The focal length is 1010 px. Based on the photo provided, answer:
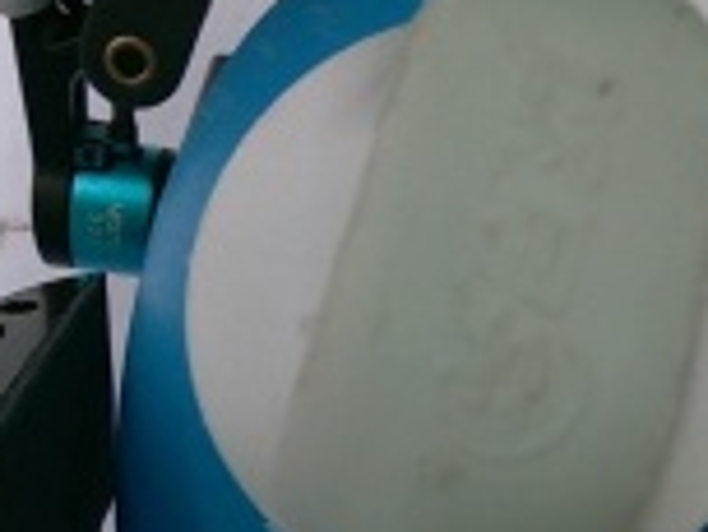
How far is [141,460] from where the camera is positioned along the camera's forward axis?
8.9 centimetres

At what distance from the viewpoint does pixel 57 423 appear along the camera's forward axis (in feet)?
0.29

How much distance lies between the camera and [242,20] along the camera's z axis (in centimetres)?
28.8

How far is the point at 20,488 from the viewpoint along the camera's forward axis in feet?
0.26

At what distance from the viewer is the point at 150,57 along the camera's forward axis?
98 mm

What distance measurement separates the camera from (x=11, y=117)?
0.932 ft

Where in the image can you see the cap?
(483, 275)

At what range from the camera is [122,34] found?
9.8 centimetres

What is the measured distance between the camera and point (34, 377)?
83 millimetres
